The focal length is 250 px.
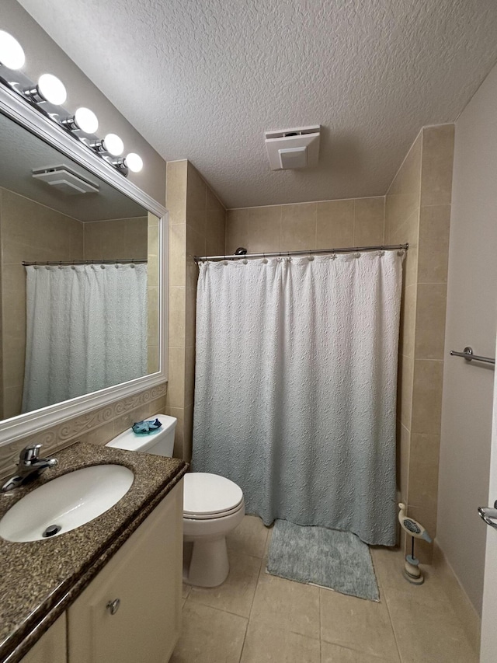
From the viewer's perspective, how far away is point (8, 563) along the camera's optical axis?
52 cm

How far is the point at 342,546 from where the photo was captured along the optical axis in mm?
1440

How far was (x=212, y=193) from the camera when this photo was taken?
1.98 m

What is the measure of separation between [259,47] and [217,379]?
64.0 inches

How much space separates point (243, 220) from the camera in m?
2.26

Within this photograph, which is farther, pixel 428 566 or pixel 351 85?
pixel 428 566

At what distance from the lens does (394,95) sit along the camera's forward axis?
43.7 inches

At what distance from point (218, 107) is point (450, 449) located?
1984 mm

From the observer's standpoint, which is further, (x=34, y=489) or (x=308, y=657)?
(x=308, y=657)

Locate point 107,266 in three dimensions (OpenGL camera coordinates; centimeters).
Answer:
(-71, 33, -126)

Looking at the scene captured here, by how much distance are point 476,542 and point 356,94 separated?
1.97 meters

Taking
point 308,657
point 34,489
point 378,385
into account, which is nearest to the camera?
point 34,489

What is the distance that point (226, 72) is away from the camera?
1033 millimetres

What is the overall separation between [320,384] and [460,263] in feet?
3.05

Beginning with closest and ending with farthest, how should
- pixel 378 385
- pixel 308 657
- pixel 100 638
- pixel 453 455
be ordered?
pixel 100 638, pixel 308 657, pixel 453 455, pixel 378 385

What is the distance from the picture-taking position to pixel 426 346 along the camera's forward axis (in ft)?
4.27

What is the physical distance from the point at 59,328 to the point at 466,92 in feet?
6.58

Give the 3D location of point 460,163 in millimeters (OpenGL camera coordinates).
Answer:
(1005, 794, -1183)

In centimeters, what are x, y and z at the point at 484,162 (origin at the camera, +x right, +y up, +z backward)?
(97, 69, -102)

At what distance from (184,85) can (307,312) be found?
125 cm

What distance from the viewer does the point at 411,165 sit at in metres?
1.43

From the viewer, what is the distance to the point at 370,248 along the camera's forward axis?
4.64ft

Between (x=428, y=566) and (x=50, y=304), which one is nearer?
(x=50, y=304)
